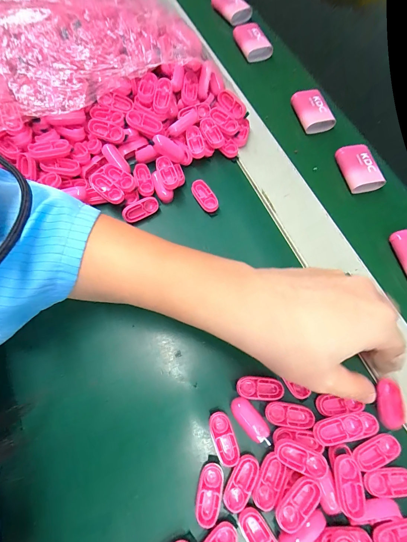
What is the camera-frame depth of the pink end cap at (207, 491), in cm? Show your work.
Opposite edges: (213, 462), (204, 529)
Actual size across the line of sight ≈ 4.5 cm
Apparent size = √((213 - 204)² + (529 - 462)²) = 68 px
Focal length ≈ 290 px
Distance = focal length · actual size / apparent size = 290 · 4.5 / 68 = 19.2 cm
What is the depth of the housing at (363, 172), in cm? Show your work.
Opposite edges: (347, 145), (370, 192)
Actual size across the line of sight ≈ 5.3 cm
Apparent size = √((370 - 347)² + (192 - 145)²) = 52 px
Distance = focal length · actual size / apparent size = 290 · 5.3 / 52 = 29.6 cm
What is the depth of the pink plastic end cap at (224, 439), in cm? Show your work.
Opposite edges: (215, 411), (232, 468)
Actual size across the line of sight ≈ 4.2 cm
Apparent size = √((232 - 215)² + (468 - 411)²) = 59 px
Distance = focal length · actual size / apparent size = 290 · 4.2 / 59 = 20.6 cm
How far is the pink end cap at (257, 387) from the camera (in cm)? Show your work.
Opposite edges: (235, 387), (284, 390)
Actual size across the line of sight ≈ 3.6 cm
Apparent size = √((284 - 235)² + (390 - 387)²) = 49 px
Distance = focal length · actual size / apparent size = 290 · 3.6 / 49 = 21.3 cm
